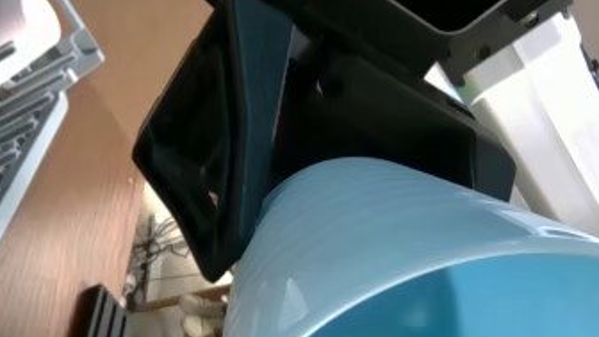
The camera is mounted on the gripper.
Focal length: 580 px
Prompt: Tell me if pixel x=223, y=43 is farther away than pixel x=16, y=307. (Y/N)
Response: N

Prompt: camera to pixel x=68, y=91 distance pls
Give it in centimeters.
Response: 76.9

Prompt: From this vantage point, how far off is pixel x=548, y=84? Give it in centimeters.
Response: 29.5

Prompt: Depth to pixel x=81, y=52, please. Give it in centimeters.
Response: 65.7

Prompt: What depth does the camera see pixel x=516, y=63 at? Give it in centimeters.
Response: 28.5

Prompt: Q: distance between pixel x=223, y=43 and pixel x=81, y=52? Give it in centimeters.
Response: 56.1

